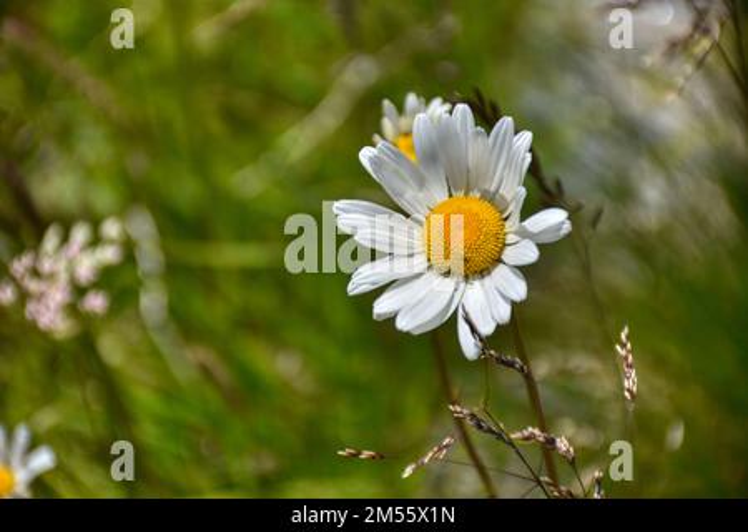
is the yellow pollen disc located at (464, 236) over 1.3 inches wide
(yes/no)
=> No.
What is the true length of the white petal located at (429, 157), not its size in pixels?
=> 0.7 inches.
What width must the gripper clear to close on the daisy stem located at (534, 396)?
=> 0.1 inches.
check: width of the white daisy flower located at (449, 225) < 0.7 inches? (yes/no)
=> No.
